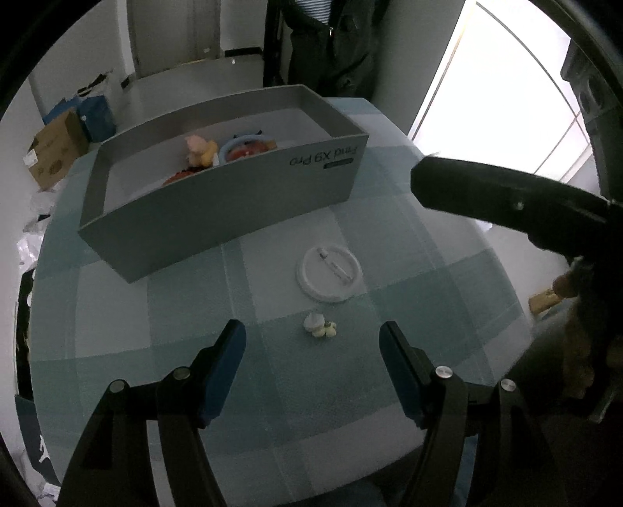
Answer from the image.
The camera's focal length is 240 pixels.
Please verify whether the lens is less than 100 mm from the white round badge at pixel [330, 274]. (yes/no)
No.
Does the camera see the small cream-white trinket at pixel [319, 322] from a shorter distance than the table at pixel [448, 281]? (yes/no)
Yes.
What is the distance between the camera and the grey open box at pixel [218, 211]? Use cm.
12.9 cm from the camera.
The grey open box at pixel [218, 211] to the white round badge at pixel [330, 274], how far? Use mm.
Close to 79 mm.
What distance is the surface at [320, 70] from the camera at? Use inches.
The camera is 14.5 in from the surface at [320, 70].
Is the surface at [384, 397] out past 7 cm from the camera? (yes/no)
Yes.
